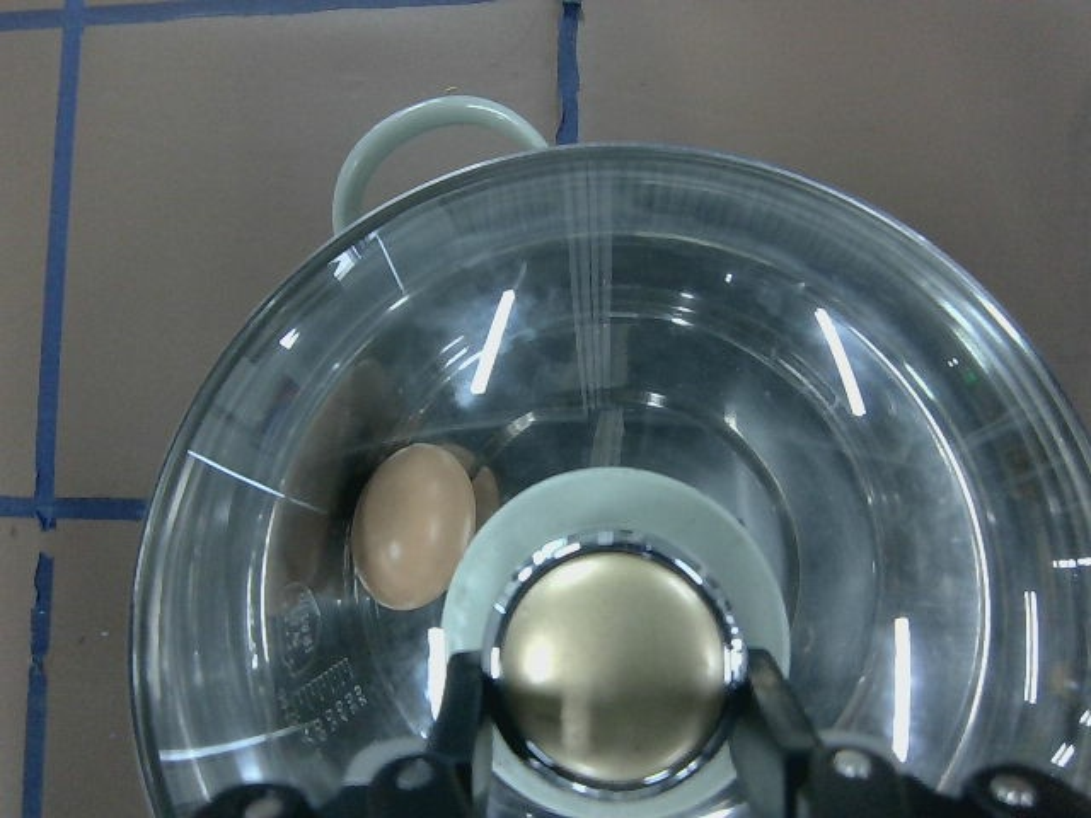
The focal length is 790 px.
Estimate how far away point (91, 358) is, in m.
0.37
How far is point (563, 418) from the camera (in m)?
0.29
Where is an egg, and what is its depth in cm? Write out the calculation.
Location: (411, 535)
Edge pixels: (376, 600), (446, 450)
Size in pixels = √((446 − 376)² + (600 − 450)²) = 166 px
Physical size ≈ 5.5 cm
Depth = focal length × physical size / size in pixels = 790 × 5.5 / 166 = 26.2 cm
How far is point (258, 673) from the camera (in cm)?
22.3
